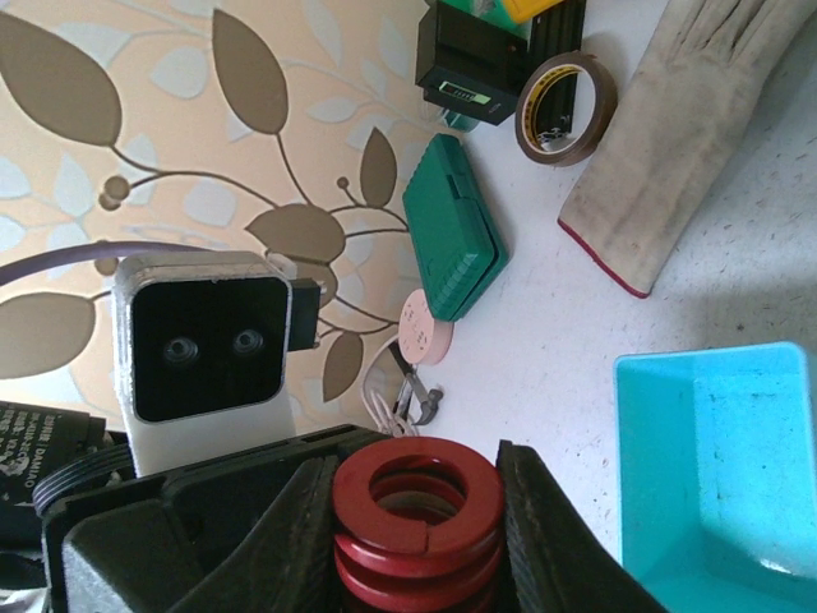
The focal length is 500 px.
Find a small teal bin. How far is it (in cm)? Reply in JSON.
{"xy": [716, 424], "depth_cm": 31.8}
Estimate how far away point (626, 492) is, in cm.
30.1
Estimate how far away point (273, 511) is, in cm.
6.8
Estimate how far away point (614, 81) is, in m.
0.437
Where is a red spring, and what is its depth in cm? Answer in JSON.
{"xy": [418, 501], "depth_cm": 9.2}
